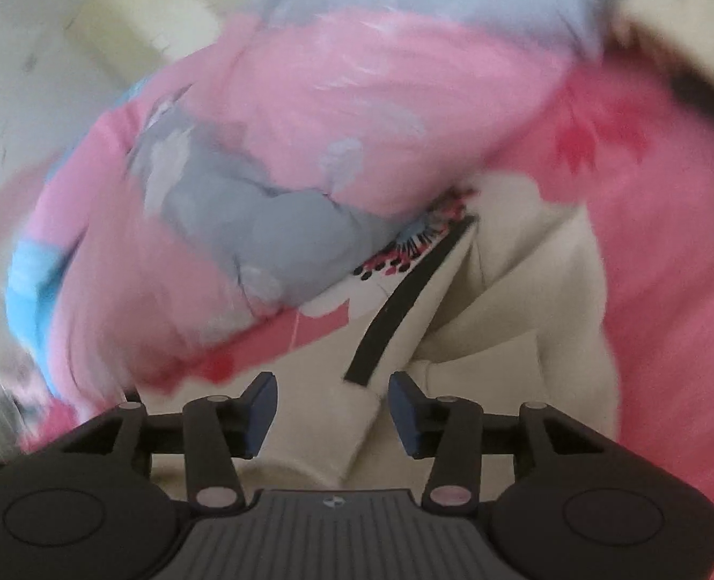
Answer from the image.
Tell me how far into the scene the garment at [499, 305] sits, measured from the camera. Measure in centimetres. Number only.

21.0

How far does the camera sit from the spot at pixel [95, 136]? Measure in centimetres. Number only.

52.8

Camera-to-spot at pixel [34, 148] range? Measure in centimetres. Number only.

125.4

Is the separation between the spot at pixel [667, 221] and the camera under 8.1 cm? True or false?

false

